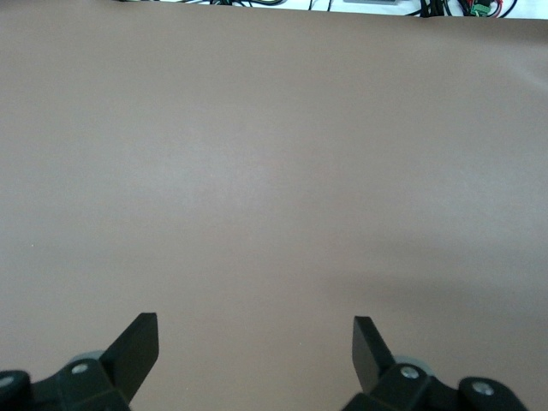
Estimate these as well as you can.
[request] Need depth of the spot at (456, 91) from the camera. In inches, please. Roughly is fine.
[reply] Approx. 22 in
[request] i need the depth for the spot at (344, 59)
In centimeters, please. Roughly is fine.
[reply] Approx. 59 cm
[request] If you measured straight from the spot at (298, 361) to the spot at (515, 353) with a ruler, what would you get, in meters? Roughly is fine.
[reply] Approx. 0.37 m
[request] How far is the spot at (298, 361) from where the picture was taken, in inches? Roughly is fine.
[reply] Approx. 24 in
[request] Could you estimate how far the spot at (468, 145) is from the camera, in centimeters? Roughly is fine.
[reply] Approx. 57 cm
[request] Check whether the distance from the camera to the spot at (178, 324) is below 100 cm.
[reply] Yes
